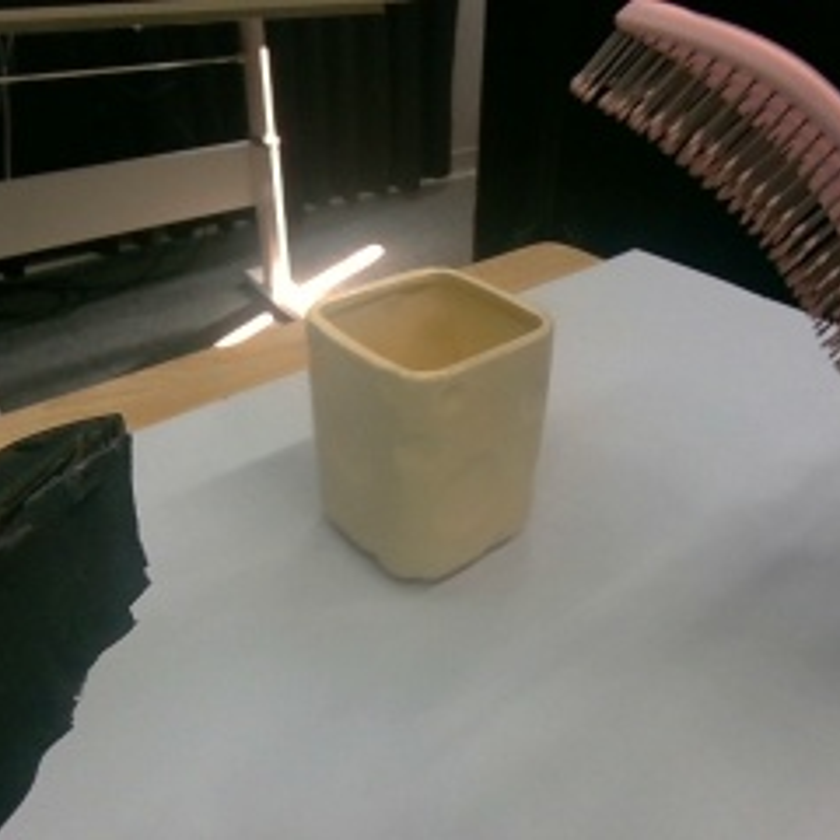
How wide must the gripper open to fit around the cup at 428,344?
It measures about 9.5 cm.
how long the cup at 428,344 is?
I make the cup at 428,344 about 13.9 cm.
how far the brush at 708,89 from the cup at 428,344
20.2 cm or so.
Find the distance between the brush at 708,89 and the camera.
18.1 cm or so.
